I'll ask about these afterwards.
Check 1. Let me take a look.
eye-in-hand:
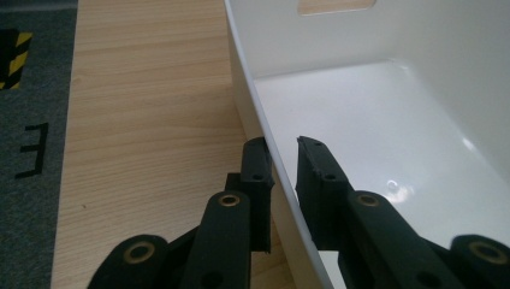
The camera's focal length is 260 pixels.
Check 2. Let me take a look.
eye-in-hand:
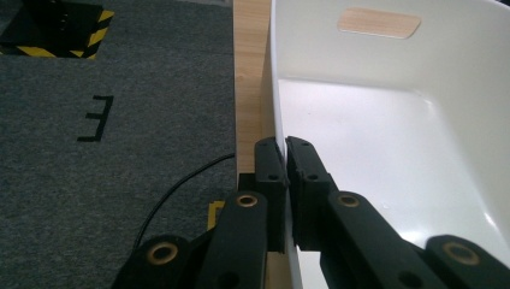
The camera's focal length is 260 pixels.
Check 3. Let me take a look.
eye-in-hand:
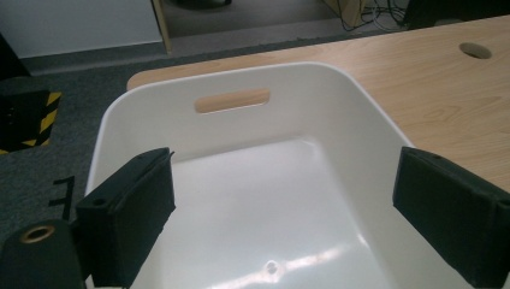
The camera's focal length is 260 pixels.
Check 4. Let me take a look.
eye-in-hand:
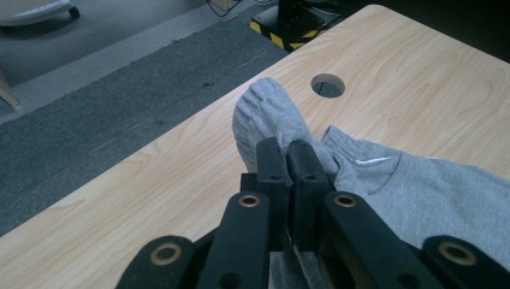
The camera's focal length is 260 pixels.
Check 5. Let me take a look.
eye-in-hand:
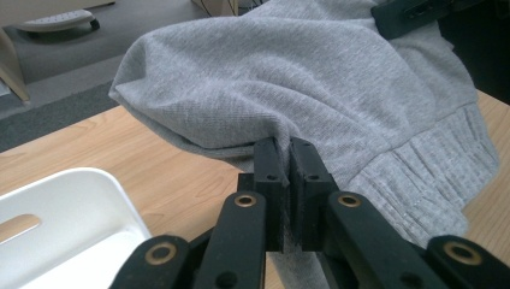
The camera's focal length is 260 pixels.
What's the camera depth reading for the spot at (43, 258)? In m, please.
0.224
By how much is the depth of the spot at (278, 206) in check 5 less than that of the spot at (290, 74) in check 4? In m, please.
0.312
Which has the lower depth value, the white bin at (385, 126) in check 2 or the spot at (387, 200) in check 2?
spot at (387, 200) in check 2
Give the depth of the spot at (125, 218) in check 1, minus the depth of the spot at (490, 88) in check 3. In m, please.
-0.204
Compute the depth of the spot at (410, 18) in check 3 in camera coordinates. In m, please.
1.425
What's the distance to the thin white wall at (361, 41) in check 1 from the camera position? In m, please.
0.237
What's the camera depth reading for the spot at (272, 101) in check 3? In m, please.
0.254
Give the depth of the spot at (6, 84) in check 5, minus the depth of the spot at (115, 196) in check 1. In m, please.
0.954
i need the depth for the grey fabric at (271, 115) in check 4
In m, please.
0.144
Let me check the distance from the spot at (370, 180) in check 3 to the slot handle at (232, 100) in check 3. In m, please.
0.192
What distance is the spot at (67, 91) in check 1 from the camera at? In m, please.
0.966
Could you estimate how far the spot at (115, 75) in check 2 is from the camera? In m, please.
1.005
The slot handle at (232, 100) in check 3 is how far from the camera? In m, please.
0.335
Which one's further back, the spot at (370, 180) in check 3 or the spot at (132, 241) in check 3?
spot at (370, 180) in check 3
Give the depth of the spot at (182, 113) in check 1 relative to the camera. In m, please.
0.212
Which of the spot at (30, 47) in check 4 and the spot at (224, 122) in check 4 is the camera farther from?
spot at (30, 47) in check 4
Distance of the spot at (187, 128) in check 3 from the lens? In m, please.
0.252
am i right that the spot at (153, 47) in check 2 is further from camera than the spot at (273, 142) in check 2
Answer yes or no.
yes
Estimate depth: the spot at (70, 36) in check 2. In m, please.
1.062
